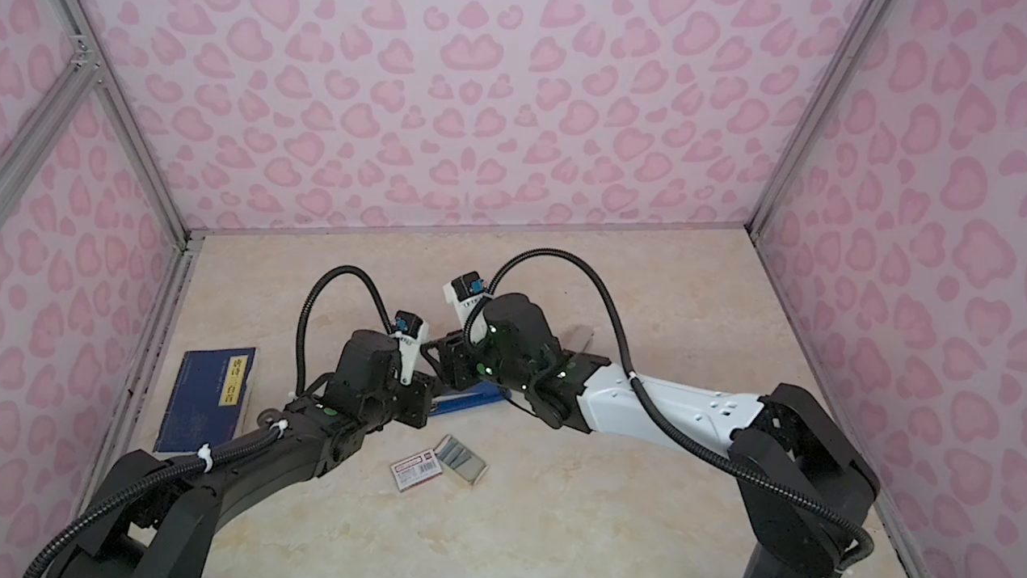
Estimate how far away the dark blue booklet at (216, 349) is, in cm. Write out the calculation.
Edge pixels: (185, 350), (246, 348)
True span ≈ 10.6 cm
Span in pixels = √((246 − 185)² + (350 − 348)²) = 61 px
Focal length ≈ 600 px
Depth = focal length × true span ÷ span in pixels = 600 × 10.6 ÷ 61 = 104.3 cm
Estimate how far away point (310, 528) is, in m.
0.860
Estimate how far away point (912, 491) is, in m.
0.899
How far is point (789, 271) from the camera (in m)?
1.186
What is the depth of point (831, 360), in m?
1.073
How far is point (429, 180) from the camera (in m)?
1.173
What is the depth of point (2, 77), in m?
0.779
